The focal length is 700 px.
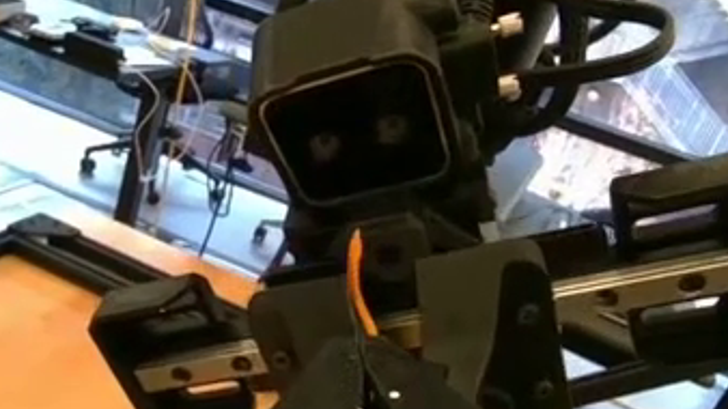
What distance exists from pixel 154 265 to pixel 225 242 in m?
2.12

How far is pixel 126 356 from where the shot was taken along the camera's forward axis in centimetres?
20.7

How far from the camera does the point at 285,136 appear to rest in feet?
0.62

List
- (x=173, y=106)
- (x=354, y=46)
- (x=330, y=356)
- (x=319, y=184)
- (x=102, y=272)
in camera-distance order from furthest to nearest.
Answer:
(x=173, y=106) → (x=102, y=272) → (x=319, y=184) → (x=354, y=46) → (x=330, y=356)

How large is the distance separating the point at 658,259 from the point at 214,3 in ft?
11.47

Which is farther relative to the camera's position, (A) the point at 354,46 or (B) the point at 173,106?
(B) the point at 173,106

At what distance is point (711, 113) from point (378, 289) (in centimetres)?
347.3

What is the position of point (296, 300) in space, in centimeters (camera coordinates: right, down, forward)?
(-1.9, 2.6, 18.5)

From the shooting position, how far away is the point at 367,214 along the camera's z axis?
20.6 cm

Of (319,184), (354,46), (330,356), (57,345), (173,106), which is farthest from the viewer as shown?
(173,106)

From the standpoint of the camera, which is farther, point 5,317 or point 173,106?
point 173,106

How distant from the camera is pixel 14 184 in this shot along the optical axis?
3148mm

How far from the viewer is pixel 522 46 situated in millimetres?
246

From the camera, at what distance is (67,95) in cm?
397.0

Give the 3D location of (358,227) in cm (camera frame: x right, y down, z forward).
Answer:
(-0.2, 0.7, 20.1)

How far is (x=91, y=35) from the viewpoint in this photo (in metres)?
2.18

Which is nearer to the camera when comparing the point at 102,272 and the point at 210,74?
the point at 102,272

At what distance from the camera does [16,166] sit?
3.33 m

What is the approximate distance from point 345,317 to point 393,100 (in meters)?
0.06

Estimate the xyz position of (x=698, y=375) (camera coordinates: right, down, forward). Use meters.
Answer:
(0.092, 0.048, 0.204)

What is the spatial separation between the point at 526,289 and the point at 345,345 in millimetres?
83

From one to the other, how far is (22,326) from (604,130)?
10.296ft

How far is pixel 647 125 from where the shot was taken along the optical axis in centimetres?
336.4
